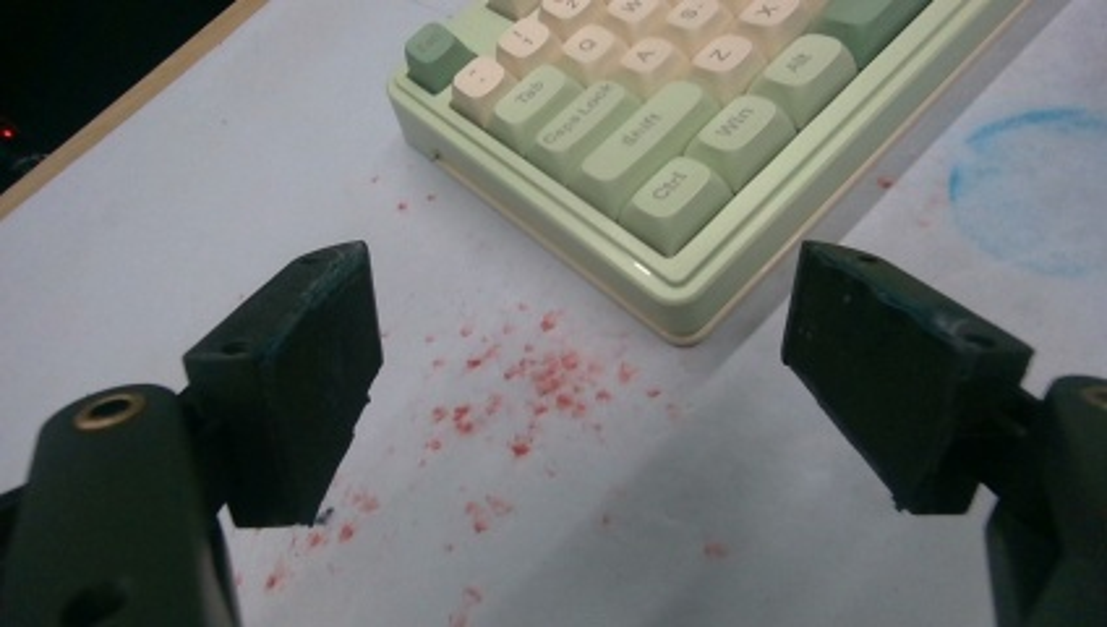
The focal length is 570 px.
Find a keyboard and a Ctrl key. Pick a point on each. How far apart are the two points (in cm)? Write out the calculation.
Keyboard: pixel (661, 126), depth ≈ 14.2 cm
Ctrl key: pixel (682, 197), depth ≈ 13.1 cm
Gap in the image plane ≈ 2.0 cm
Depth gap = 14.2 − 13.1 = 1.1 cm
Distance = √(gap in the image plane² + depth gap²) = √(2.0² + 1.1²) = 2.3 cm
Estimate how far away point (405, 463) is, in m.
0.15
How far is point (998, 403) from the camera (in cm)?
7.1
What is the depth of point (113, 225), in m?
0.27
